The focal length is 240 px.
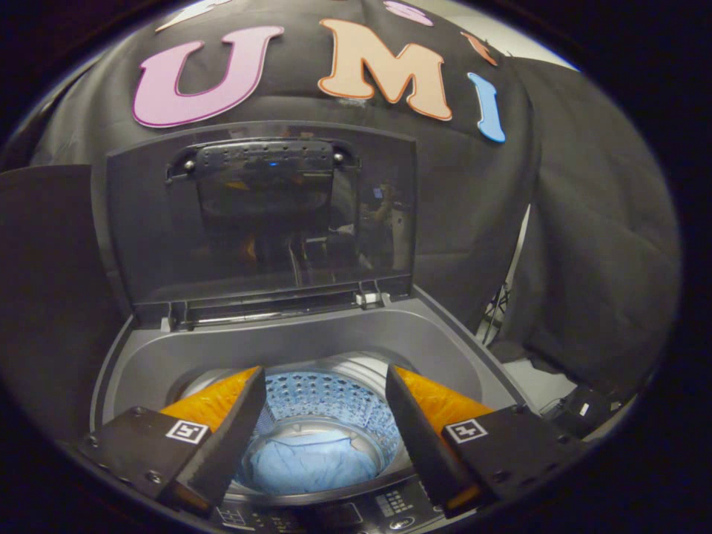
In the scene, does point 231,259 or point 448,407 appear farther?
point 231,259

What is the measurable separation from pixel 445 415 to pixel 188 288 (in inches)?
10.52

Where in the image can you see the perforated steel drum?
(327, 397)

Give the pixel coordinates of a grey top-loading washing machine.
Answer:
[305,345]

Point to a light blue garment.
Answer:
(311, 463)

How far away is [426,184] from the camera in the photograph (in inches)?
19.96

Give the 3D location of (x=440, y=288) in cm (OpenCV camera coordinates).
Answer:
(24.9, 7.1, 67.8)

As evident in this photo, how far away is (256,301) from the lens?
10.19 inches

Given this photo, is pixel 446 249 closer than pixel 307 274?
No

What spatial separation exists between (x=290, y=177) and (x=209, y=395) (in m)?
0.212

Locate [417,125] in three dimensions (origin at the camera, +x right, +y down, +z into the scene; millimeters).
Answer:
(142, -351, 431)

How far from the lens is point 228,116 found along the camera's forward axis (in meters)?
0.296

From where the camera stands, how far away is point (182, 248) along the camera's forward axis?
0.201 m

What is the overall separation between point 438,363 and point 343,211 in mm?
205

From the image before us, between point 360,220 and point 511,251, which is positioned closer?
point 360,220

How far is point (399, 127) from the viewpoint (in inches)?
16.57

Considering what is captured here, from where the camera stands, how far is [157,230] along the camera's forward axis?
0.181 m

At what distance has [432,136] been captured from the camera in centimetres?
45.7

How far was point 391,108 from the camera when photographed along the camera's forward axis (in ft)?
1.290

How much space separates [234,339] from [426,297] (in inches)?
8.93
